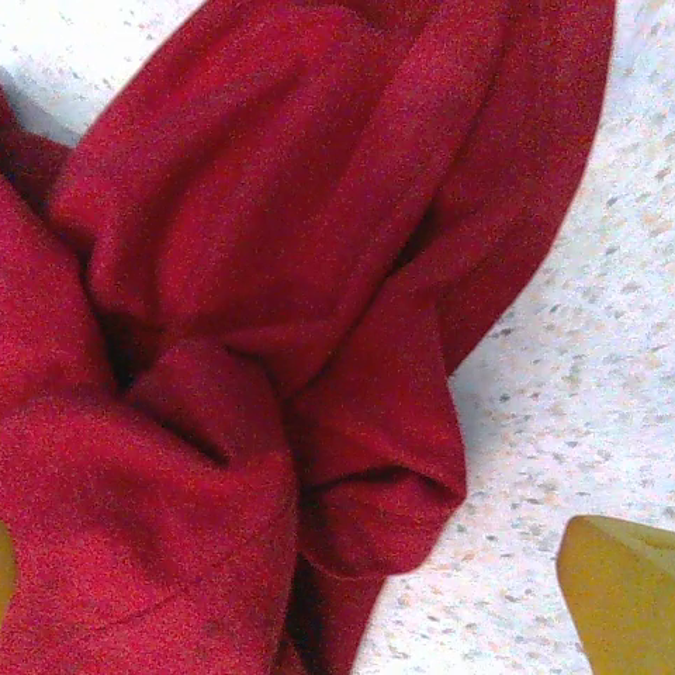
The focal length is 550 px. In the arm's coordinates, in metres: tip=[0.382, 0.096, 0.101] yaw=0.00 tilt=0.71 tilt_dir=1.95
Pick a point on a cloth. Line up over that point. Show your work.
Cloth: at (213, 415)
Where the gripper would land: (363, 504)
Offset right in the image ≈ -0.029 m
Offset up in the image ≈ 0.025 m
Image right, in the arm's axes = (cos(yaw), sin(yaw)) = (cos(0.00), sin(0.00)) = (1.000, 0.000)
Image up, in the arm's axes = (-sin(yaw), cos(yaw)) = (0.000, 1.000)
Move = offset right · image right + offset up · image up = -0.029 · (1.000, 0.000) + 0.025 · (0.000, 1.000) = (-0.029, 0.025) m
Goal = tip + move = (0.382, 0.096) + (-0.029, 0.025) = (0.353, 0.121) m
Distance to move = √((-0.029)² + 0.025²) = 0.038 m
Already lined up (within 0.02 m)? 0.038 ≥ 0.02, so no
